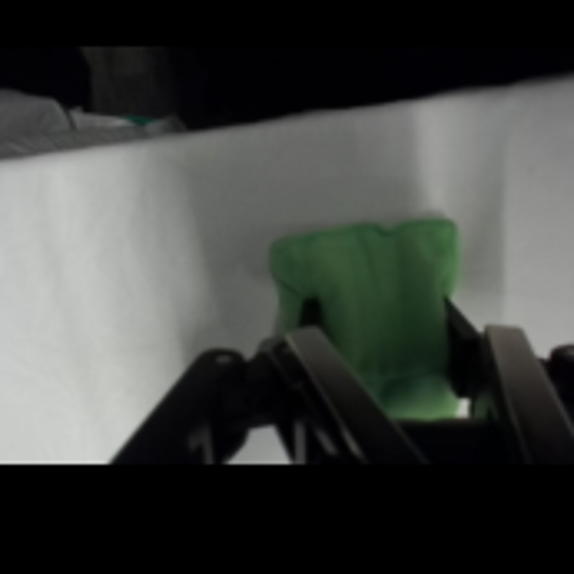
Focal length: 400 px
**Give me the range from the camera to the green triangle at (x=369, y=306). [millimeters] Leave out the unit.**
138

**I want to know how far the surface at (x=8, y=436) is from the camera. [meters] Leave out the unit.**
0.193

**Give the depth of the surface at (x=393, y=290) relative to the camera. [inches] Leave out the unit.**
5.5

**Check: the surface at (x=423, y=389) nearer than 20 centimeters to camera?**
yes

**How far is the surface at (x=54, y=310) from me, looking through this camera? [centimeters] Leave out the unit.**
17.7

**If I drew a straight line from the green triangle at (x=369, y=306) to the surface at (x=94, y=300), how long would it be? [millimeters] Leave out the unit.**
118

